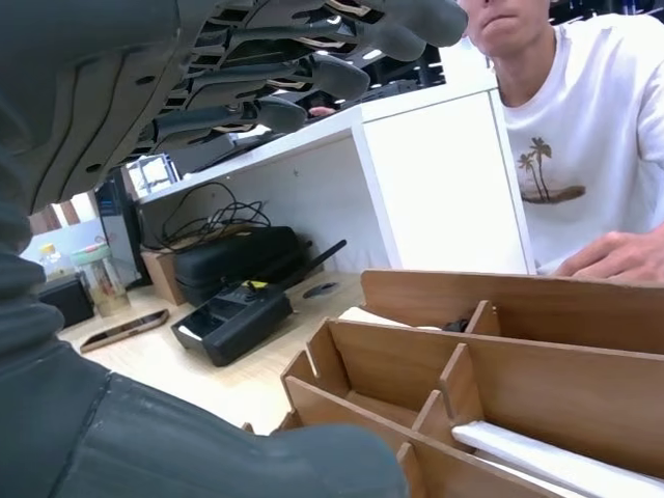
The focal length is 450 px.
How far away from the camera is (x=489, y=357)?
195 mm

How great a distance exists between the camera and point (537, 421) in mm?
187

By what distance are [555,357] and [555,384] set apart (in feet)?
0.04

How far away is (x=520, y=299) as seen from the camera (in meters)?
0.20

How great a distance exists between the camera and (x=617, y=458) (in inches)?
6.47

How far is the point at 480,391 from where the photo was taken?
0.21 m

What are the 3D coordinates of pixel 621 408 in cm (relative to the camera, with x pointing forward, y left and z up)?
(15.7, -10.7, -5.9)

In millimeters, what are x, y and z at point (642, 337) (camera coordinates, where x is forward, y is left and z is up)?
(166, -121, -35)

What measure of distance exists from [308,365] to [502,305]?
125mm

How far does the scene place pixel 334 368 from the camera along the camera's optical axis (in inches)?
11.33

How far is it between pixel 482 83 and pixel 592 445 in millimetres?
392

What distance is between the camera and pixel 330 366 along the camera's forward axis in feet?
0.94

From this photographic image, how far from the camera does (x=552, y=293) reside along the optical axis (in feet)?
0.62

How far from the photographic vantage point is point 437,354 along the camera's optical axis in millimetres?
218

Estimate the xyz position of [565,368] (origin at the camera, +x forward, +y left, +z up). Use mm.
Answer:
(169, -91, -47)
